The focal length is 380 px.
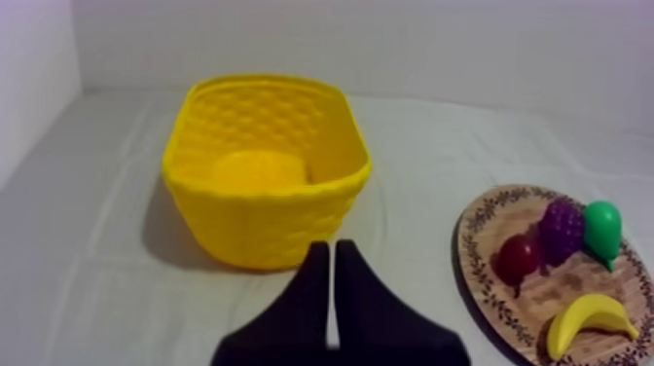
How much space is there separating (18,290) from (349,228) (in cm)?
40.1

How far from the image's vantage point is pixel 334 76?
69.1 cm

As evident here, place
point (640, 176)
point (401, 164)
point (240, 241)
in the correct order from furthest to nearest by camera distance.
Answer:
1. point (640, 176)
2. point (401, 164)
3. point (240, 241)

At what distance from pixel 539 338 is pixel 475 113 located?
20.51 inches

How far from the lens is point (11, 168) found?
42.7cm

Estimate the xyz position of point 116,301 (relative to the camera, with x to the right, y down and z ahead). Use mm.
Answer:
(-209, 115, 320)

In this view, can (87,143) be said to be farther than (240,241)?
Yes

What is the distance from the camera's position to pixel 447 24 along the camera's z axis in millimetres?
645

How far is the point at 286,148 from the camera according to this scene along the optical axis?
51.6 cm

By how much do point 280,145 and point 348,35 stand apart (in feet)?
0.905

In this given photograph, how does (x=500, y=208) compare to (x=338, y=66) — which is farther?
(x=338, y=66)

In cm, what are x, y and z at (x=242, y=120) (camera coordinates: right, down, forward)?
(-10.9, -8.6, 47.9)

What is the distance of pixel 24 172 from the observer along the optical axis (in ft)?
1.438

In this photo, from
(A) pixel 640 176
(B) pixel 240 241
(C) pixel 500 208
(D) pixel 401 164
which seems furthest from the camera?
(A) pixel 640 176

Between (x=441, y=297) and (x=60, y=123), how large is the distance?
0.667m

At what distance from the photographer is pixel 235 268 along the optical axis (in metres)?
0.374

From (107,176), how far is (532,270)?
555mm

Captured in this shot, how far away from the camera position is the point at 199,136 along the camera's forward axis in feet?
1.417

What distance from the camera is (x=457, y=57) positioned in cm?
68.4

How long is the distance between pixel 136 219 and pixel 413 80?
55.6 cm

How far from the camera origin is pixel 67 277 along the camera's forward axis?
12.88 inches

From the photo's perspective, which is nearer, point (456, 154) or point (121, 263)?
point (121, 263)

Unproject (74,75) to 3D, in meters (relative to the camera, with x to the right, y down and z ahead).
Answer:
(-0.493, -0.216, 0.591)
